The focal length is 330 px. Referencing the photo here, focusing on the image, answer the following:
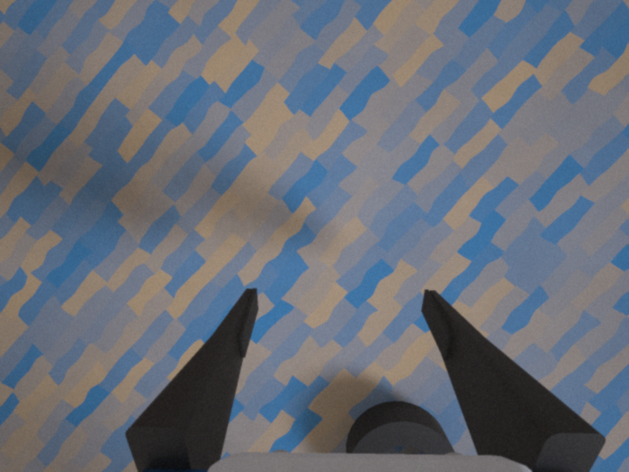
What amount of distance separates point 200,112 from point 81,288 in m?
0.12

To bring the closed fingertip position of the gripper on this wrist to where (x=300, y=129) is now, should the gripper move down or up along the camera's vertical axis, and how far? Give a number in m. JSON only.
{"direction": "up", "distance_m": 0.086}

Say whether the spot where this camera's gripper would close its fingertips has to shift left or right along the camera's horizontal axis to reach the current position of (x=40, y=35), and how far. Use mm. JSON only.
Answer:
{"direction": "left", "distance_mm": 166}

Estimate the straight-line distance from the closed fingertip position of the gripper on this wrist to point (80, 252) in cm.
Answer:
15.3

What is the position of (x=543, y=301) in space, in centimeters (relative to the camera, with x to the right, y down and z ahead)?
(12.2, 3.5, 17.5)

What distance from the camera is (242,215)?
0.18 m

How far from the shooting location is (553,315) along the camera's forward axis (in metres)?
0.17

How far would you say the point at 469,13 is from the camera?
0.563ft

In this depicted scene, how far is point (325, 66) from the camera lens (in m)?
0.18

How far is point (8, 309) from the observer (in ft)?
0.63

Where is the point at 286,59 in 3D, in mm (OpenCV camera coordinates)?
(-15, -96, 178)

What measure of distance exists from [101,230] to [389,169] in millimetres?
165

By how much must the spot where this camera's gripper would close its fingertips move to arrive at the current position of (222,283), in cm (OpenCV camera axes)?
(-6.3, -0.1, 3.8)

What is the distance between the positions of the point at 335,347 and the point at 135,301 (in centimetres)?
11.6

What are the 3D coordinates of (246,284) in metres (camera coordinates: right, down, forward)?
(-0.038, 0.027, 0.184)

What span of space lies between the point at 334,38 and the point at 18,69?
17.9 centimetres

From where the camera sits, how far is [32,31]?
185 mm

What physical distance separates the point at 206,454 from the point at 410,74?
185mm

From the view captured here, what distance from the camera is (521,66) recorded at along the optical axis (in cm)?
17.1

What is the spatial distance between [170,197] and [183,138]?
3.4 centimetres

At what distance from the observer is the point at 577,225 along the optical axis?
173mm

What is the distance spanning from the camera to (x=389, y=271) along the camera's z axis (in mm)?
179
